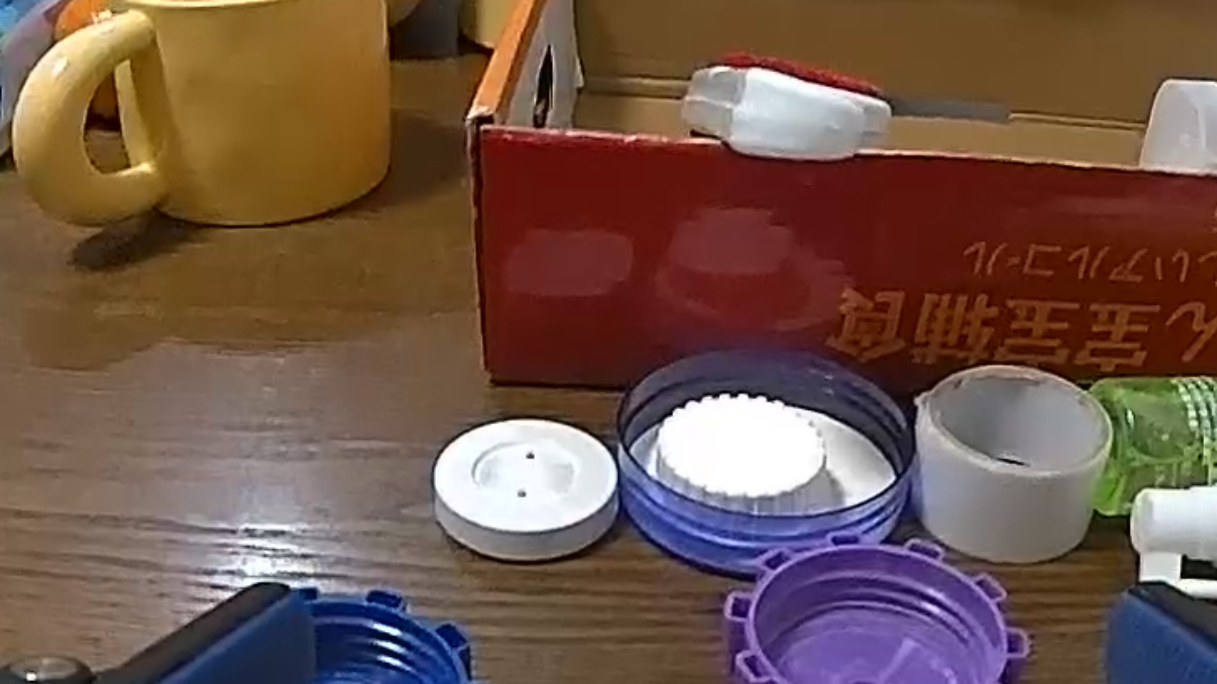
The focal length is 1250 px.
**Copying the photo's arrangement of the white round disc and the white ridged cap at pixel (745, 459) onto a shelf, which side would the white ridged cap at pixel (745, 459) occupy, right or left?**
right

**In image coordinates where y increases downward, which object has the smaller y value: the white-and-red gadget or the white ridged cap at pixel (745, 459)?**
the white-and-red gadget

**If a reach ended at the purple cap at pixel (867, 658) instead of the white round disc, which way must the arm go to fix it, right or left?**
left

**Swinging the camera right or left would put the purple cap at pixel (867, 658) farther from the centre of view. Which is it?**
left

